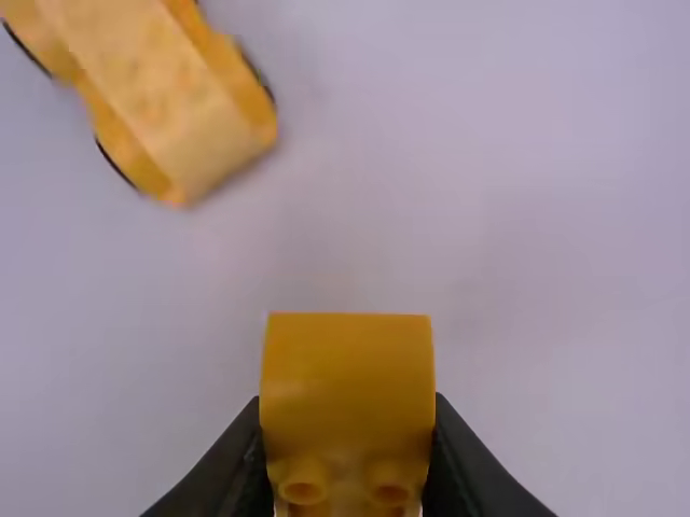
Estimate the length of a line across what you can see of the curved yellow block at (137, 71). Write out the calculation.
True size ≈ 4.7 cm
Endpoints: (89, 109), (204, 21)
Apparent size = √((204 - 89)² + (109 - 21)²) = 145 px
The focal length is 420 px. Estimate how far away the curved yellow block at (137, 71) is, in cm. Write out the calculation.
Depth = focal length × true size / apparent size = 420 × 4.7 / 145 = 13.6 cm
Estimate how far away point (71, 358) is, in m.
0.17
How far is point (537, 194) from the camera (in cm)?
18.6
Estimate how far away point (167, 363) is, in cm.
17.3
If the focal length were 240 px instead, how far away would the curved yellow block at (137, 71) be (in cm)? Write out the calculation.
Depth = focal length × true size / apparent size = 240 × 4.7 / 145 = 7.8 cm
